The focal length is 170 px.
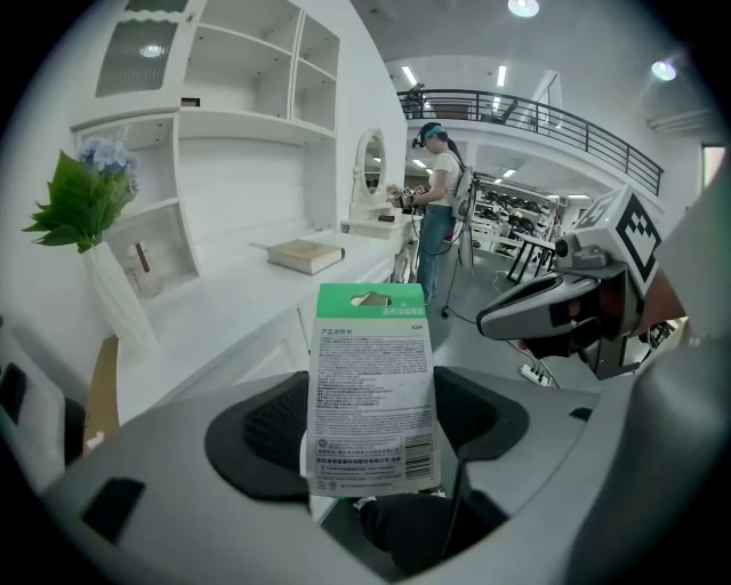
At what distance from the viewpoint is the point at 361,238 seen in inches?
33.56

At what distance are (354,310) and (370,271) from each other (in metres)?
0.564

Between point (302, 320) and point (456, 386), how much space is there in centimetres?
37.9

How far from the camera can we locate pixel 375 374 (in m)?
0.085

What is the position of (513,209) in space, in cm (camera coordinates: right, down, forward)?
(309.7, -172.1, 281.8)

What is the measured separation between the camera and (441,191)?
107.7cm

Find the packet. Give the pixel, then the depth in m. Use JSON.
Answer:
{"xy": [372, 390], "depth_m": 0.081}

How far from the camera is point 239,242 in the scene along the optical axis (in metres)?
0.679

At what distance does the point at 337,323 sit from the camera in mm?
97

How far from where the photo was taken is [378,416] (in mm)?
75

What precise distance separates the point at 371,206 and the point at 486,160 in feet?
12.074

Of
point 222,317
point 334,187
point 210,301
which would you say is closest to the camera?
point 222,317

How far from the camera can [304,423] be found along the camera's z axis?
0.072 metres

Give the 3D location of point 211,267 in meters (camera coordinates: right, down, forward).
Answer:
(-0.546, -0.080, 0.486)

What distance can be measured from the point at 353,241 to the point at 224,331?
639 mm

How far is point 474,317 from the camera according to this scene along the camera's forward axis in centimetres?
150.0

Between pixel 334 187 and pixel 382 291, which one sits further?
pixel 334 187

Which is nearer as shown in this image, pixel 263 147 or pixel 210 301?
pixel 210 301
